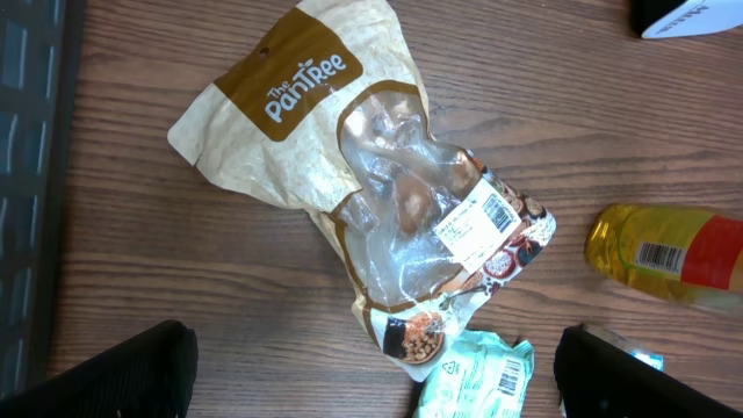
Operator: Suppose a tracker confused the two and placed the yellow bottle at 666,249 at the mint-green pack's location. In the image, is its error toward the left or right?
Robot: left
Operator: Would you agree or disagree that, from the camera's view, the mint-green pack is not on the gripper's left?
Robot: agree
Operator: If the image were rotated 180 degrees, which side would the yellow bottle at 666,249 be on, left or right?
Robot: left
